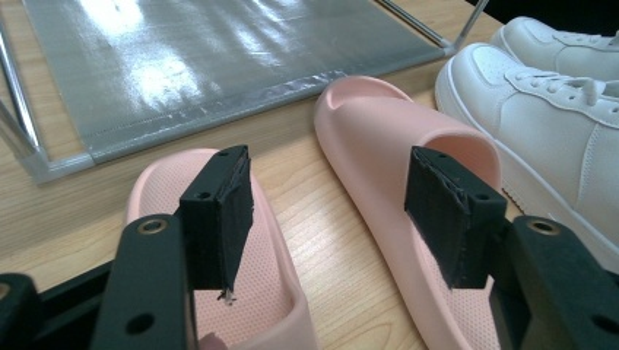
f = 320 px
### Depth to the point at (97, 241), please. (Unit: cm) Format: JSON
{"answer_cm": 19.1}

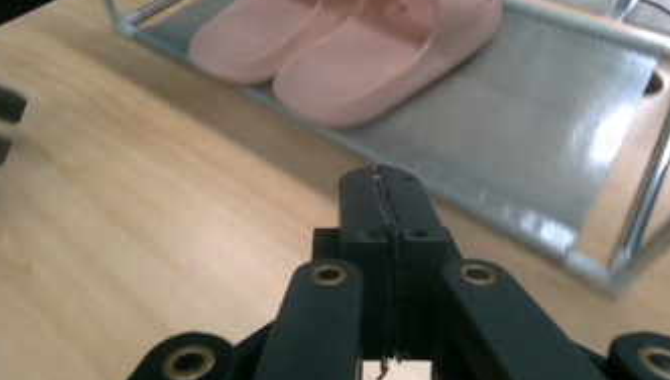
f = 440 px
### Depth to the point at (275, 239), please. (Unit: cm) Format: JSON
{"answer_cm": 28.9}

